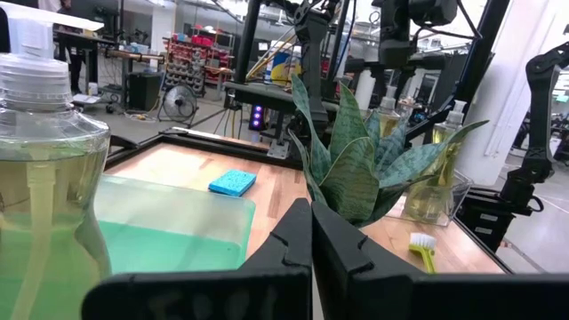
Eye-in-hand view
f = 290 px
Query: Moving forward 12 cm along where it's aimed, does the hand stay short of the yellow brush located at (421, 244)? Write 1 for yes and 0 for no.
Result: 1
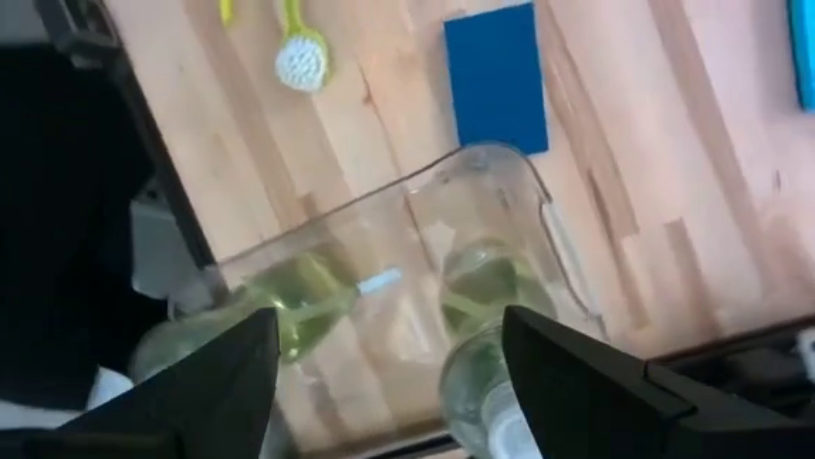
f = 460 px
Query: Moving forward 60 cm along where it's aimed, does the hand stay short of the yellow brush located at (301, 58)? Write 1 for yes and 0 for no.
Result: 0
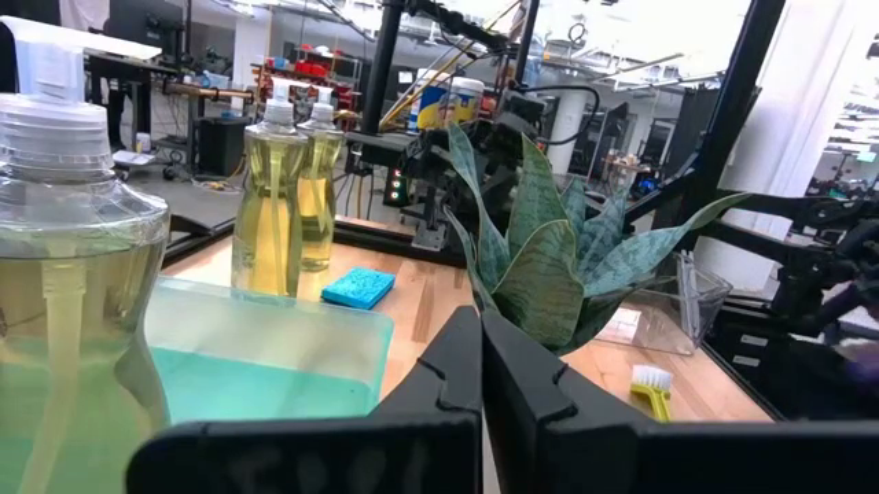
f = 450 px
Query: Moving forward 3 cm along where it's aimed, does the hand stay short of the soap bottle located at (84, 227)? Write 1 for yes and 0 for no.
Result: 1
